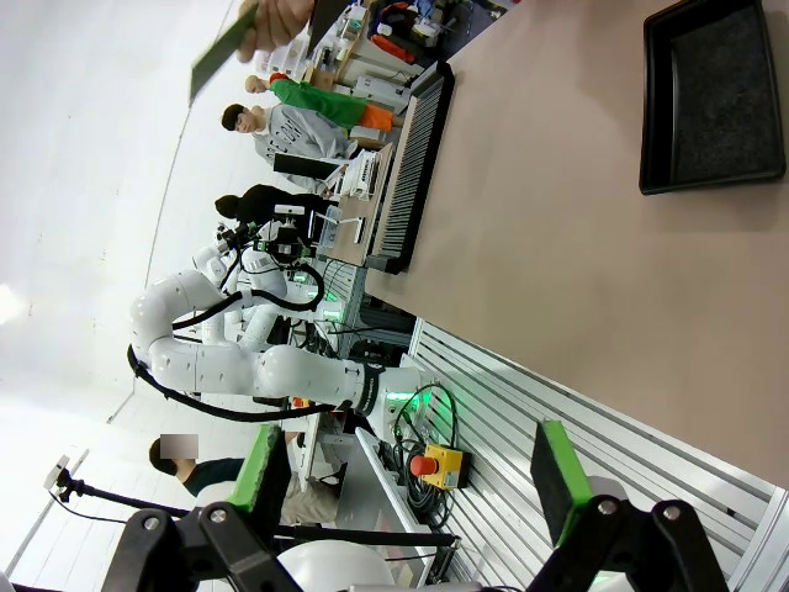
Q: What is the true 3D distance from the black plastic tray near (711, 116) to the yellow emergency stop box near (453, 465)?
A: Estimated: 702 mm.
